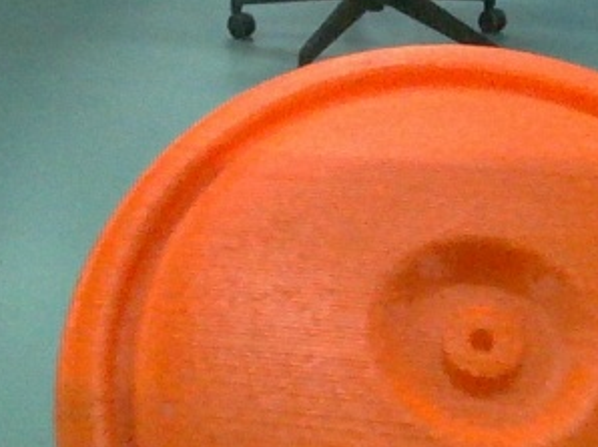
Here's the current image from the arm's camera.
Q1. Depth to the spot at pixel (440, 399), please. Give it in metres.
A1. 0.07 metres

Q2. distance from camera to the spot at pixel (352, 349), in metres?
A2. 0.07 metres

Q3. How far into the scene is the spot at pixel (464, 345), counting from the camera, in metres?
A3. 0.07 metres

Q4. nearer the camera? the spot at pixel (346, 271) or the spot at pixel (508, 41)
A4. the spot at pixel (346, 271)

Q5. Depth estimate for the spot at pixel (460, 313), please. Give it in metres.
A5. 0.07 metres

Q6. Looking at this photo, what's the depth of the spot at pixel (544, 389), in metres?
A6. 0.07 metres

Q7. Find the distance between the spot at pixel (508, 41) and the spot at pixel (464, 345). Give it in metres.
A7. 1.96 metres

